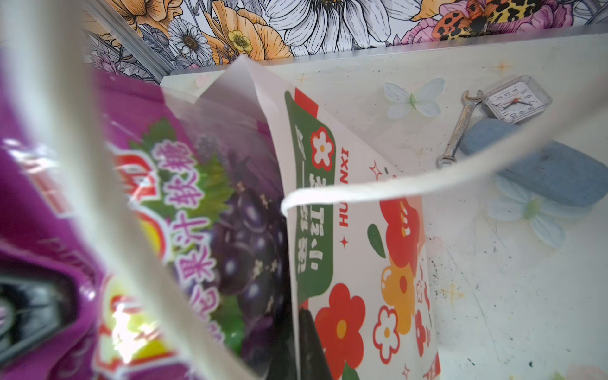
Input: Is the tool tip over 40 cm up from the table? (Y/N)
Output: N.
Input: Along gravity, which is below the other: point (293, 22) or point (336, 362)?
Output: point (293, 22)
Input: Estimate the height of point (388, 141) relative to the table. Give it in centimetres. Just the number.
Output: 0
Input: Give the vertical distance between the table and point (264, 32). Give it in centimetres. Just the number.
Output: 5
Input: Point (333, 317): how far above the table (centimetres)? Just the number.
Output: 24
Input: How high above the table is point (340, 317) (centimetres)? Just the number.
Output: 24
